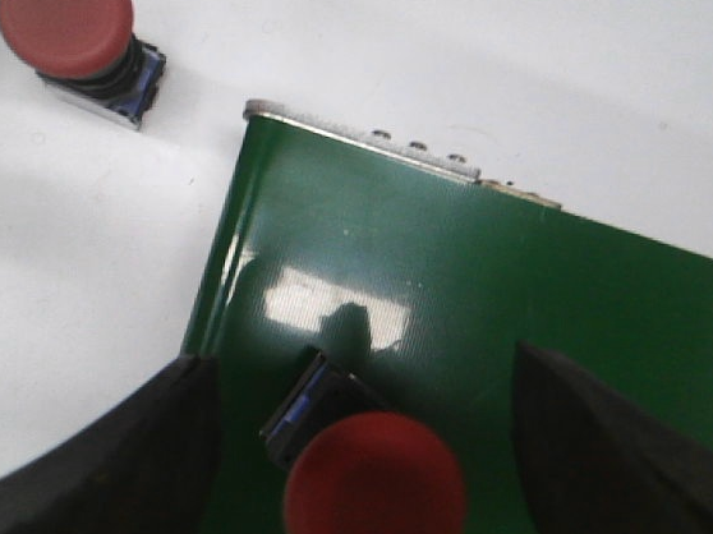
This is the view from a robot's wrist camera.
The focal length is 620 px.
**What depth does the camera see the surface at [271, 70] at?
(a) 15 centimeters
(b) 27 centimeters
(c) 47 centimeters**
b

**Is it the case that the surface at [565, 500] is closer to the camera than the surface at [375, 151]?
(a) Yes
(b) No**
a

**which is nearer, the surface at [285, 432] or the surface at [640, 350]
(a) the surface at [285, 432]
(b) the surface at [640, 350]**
a

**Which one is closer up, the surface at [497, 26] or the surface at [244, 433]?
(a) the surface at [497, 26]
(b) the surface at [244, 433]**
b

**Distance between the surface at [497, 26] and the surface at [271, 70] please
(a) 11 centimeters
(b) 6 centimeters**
a

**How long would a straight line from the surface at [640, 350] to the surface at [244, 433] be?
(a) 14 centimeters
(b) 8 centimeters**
a

